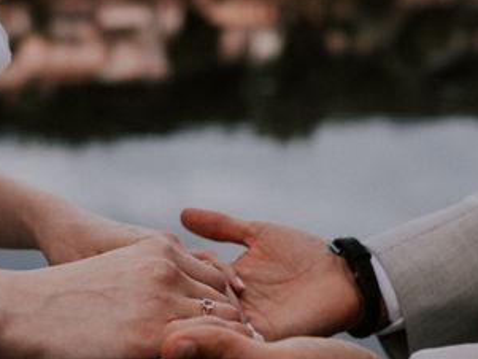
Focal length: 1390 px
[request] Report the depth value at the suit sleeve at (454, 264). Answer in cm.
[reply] ~103.9 cm
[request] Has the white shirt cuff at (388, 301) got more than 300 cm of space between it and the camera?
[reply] no
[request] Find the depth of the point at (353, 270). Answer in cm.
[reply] ~105.7 cm
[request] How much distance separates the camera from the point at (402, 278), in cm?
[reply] ~104.1 cm
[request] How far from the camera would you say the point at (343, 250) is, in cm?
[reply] ~106.9 cm
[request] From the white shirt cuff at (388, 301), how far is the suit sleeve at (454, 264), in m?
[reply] ~0.057 m
